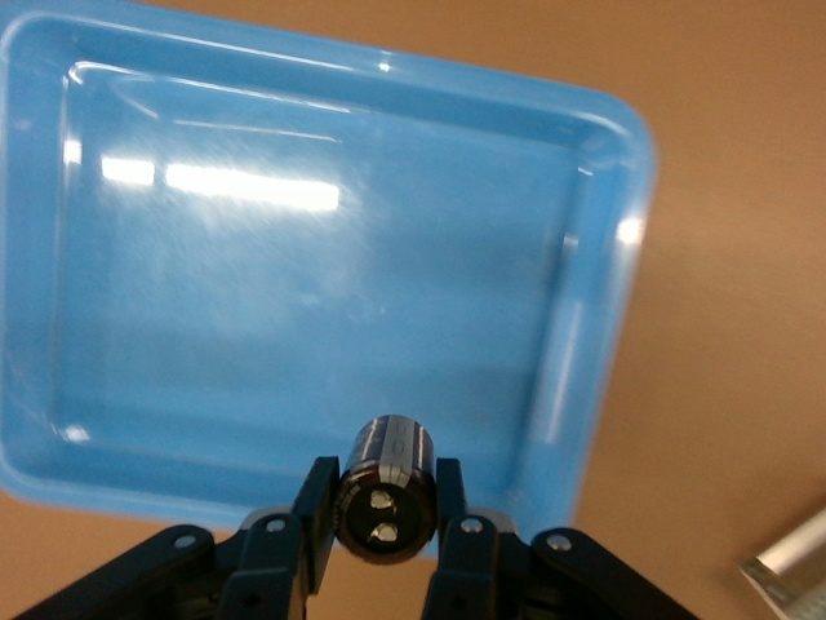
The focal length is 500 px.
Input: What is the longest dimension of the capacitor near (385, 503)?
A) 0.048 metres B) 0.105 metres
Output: A) 0.048 metres
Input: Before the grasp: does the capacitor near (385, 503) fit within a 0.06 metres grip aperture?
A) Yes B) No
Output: A) Yes
